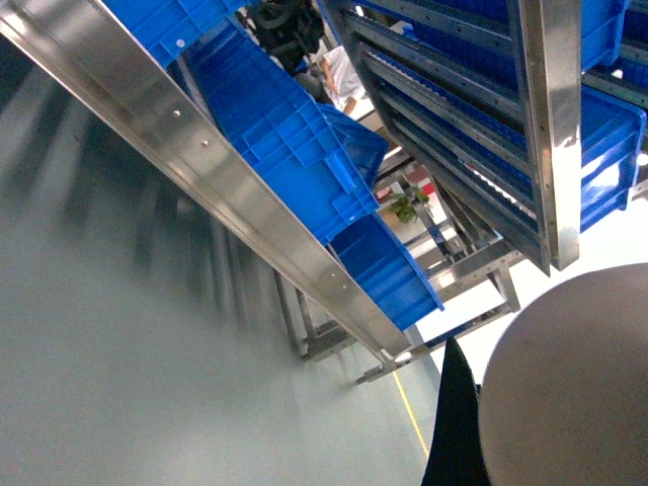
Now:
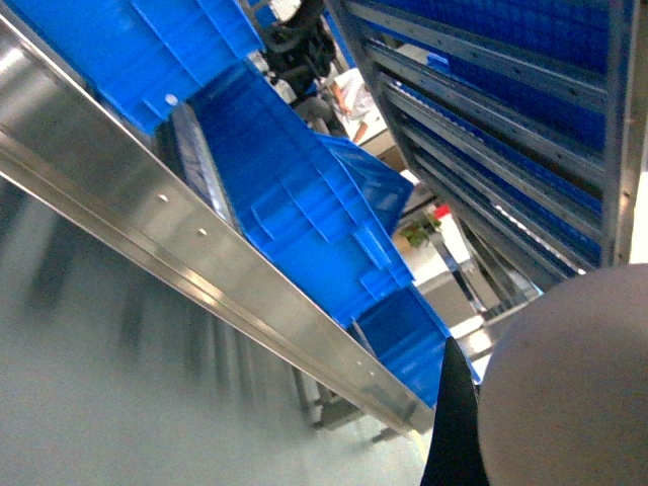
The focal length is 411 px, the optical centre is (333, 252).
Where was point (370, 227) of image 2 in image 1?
[337, 155]
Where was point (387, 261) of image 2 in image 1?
[353, 186]
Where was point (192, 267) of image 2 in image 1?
[198, 174]
